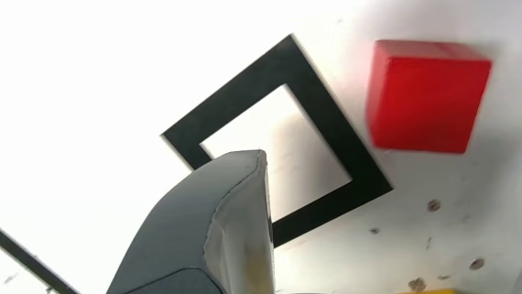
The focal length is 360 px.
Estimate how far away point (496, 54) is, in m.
0.169
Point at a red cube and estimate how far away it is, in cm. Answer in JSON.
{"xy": [426, 87], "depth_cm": 14.4}
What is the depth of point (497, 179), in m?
0.200
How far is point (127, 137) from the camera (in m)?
0.222
